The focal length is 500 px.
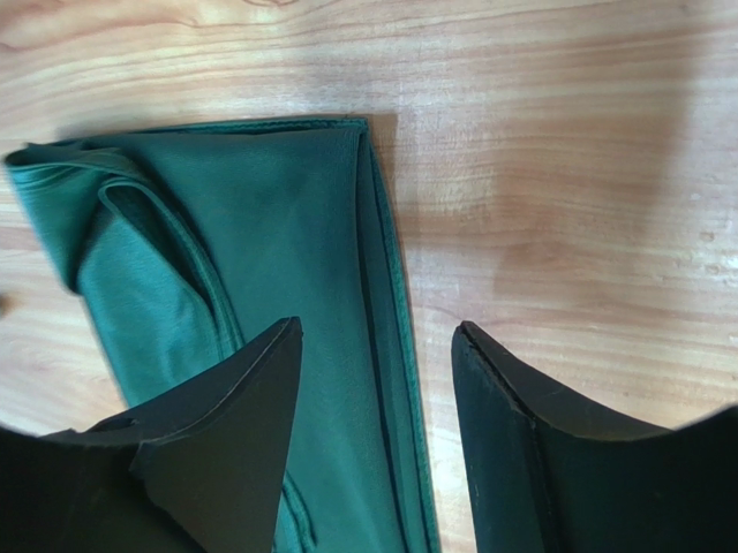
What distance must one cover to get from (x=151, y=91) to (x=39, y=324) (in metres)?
0.19

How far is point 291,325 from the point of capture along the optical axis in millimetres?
140

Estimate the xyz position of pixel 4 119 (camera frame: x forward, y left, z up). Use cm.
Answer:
(22.8, 16.7, 7.2)

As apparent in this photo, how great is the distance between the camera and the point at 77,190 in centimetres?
19.4

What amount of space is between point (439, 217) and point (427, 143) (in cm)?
2.3

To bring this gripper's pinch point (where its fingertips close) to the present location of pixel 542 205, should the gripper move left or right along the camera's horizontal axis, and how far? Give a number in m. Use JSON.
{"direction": "right", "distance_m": 0.049}

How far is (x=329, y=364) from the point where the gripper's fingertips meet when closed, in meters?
0.06

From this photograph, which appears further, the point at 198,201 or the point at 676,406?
the point at 198,201

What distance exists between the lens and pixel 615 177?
5.17 inches

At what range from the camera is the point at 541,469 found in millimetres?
66

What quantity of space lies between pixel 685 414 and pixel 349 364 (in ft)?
0.38

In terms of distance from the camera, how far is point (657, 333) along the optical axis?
0.14 metres

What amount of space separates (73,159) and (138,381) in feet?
0.40

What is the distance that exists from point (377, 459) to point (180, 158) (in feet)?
0.48

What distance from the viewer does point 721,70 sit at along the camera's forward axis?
0.367ft

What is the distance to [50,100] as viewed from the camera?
0.21 metres

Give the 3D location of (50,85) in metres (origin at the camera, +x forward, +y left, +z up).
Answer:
(0.206, 0.132, 0.079)

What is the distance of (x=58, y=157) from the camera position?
0.607 ft

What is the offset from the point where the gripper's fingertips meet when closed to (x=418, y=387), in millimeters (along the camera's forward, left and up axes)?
(43, -18, -27)

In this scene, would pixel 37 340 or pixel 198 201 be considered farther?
pixel 37 340

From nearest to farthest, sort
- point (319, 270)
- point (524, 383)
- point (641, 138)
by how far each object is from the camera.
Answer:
point (524, 383) < point (641, 138) < point (319, 270)

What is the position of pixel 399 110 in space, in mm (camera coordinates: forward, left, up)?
(148, -9, 50)

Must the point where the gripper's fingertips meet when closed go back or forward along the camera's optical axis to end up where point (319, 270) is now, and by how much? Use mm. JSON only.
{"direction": "forward", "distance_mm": 35}

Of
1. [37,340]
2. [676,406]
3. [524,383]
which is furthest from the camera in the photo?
[37,340]

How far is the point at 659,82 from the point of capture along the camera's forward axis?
11.8 cm

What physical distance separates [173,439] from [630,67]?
12.7 centimetres

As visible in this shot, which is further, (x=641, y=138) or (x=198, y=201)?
(x=198, y=201)
